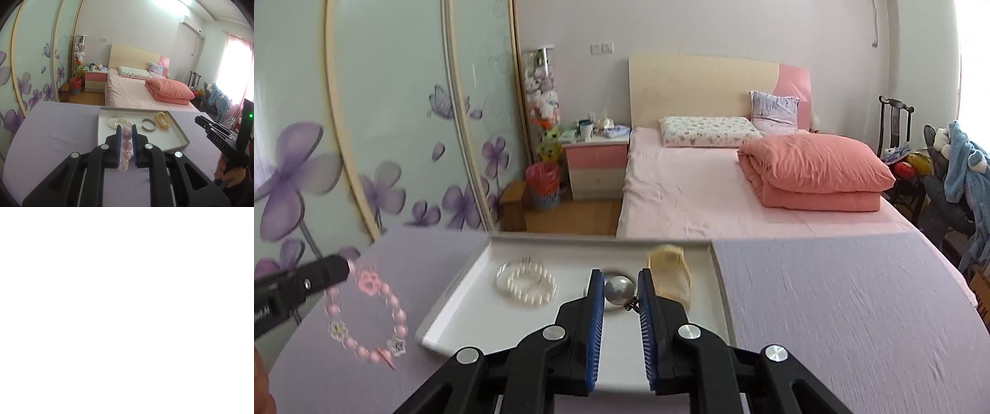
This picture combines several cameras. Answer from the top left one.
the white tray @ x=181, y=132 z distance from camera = 0.35 metres
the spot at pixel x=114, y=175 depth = 0.20 metres
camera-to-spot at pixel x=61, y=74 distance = 1.40 metres
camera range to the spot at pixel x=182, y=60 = 2.30 metres
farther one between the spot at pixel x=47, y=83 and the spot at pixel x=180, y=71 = the spot at pixel x=180, y=71
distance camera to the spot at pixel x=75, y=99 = 1.63 metres
